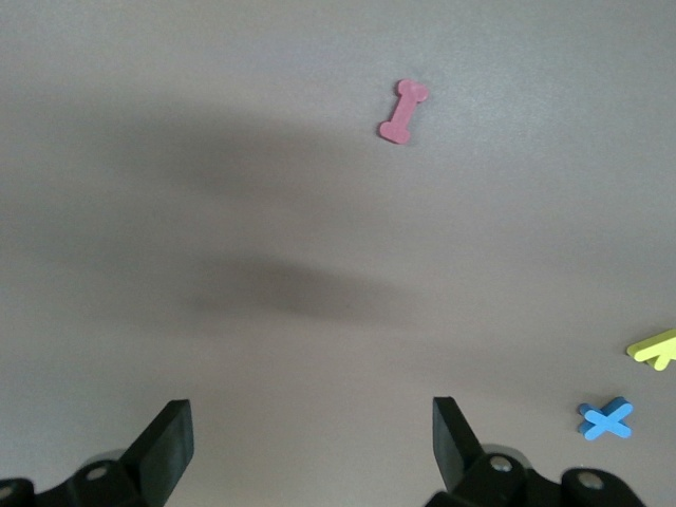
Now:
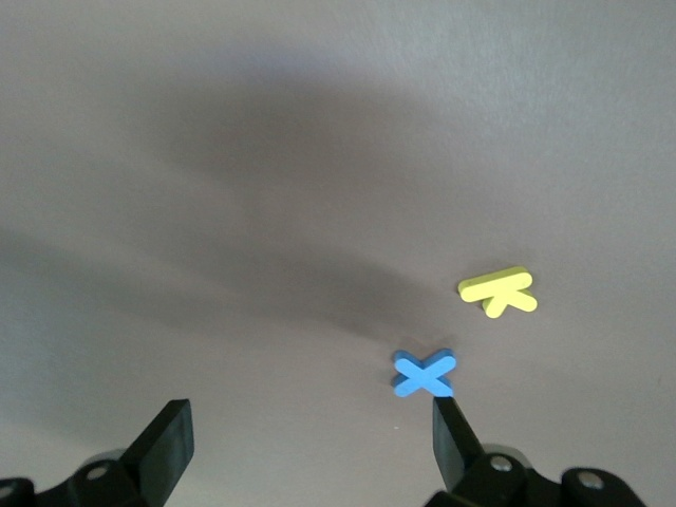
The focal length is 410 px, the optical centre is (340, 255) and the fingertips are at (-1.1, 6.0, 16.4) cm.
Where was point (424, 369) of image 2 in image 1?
[607, 415]
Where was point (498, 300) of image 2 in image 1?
[663, 357]
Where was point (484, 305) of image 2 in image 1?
[650, 361]
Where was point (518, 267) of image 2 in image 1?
[673, 330]
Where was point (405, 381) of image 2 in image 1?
[592, 427]
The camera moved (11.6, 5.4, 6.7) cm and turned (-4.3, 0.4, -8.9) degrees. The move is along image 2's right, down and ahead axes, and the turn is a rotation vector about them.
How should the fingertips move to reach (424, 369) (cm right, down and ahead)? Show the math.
Same point in image 1: (607, 415)
Lens distortion: small
Without the rotation = (607, 415) rotated by (4.3, -0.4, 8.9) degrees = (571, 417)
Disparity in x = 571 - 424 = 147 px
Pixels from centre = 571 - 340 = 231 px
Depth = (focal length * move right - pixels from centre * move ahead) / disparity = (410 * 11.6 - 231 * 6.7) / 147 = (4756 - 1547.7) / 147 = 3208.3 / 147 = 21.8 cm
Right of the camera = (x - centre x) * depth / focal length = (424 - 340) * 21.8 / 410 = 4.5 cm
Down from the camera = (y - centre y) * depth / focal length = (369 - 255) * 21.8 / 410 = 6.1 cm
Offset = (right, down, depth) - fingertips = (4.5, 6.1, 21.8) - (-1.1, 6.0, 16.4) = (5.6, 0.1, 5.4) cm
Between the fingers? no
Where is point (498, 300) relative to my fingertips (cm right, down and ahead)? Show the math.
Same point in image 1: (663, 357)
Lens distortion: small
Without the rotation = (663, 357) rotated by (4.3, -0.4, 8.9) degrees = (635, 371)
Disparity in x = 635 - 498 = 137 px
Pixels from centre = 635 - 340 = 295 px
Depth = (focal length * move right - pixels from centre * move ahead) / disparity = (410 * 11.6 - 295 * 6.7) / 137 = (4756 - 1976.5) / 137 = 2779.5 / 137 = 20.3 cm
Right of the camera = (x - centre x) * depth / focal length = (498 - 340) * 20.3 / 410 = 7.8 cm
Down from the camera = (y - centre y) * depth / focal length = (300 - 255) * 20.3 / 410 = 2.2 cm
Offset = (right, down, depth) - fingertips = (7.8, 2.2, 20.3) - (-1.1, 6.0, 16.4) = (8.9, -3.8, 3.9) cm
Between the fingers? no
